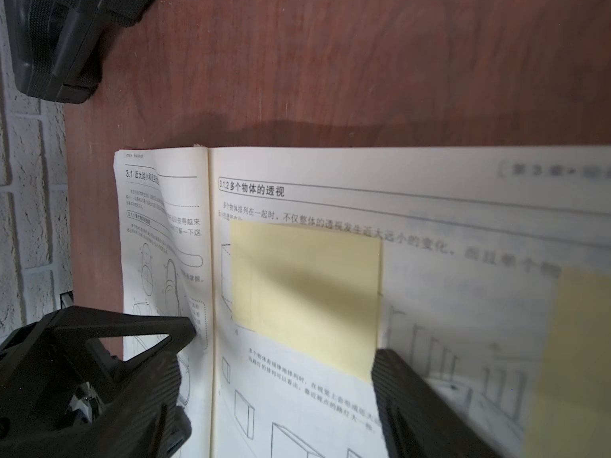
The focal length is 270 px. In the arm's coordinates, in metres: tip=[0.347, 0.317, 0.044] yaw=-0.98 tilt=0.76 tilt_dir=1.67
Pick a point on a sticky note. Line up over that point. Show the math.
Sticky note: at (305, 273)
Spot straight below the gripper: (323, 332)
Offset right in the picture ~ -0.009 m
Offset up in the picture ~ 0.023 m
Picture right, in the arm's axes = (cos(yaw), sin(yaw)) = (cos(-0.98), sin(-0.98)) = (0.557, -0.830)
Picture up, in the arm's axes = (-sin(yaw), cos(yaw)) = (0.830, 0.557)
Move = offset right * picture right + offset up * picture up = -0.009 * (0.557, -0.830) + 0.023 * (0.830, 0.557) = (0.014, 0.020) m
New position = tip + move = (0.347, 0.317) + (0.014, 0.020) = (0.361, 0.337) m
Distance to move = sqrt(0.014**2 + 0.020**2) = 0.024 m
Lined up already (within 0.02 m)? 0.024 >= 0.02, so no
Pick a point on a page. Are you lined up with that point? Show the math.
Page: at (482, 220)
Spot straight below the gripper: (323, 332)
Offset right in the picture ~ 0.053 m
Offset up in the picture ~ 0.051 m
Picture right, in the arm's axes = (cos(yaw), sin(yaw)) = (cos(-0.98), sin(-0.98)) = (0.557, -0.830)
Picture up, in the arm's axes = (-sin(yaw), cos(yaw)) = (0.830, 0.557)
Move = offset right * picture right + offset up * picture up = 0.053 * (0.557, -0.830) + 0.051 * (0.830, 0.557) = (0.072, -0.016) m
New position = tip + move = (0.347, 0.317) + (0.072, -0.016) = (0.419, 0.301) m
Distance to move = sqrt(0.072**2 + (-0.016)**2) = 0.074 m
Lined up (within 0.02 m)? 0.074 >= 0.02, so no
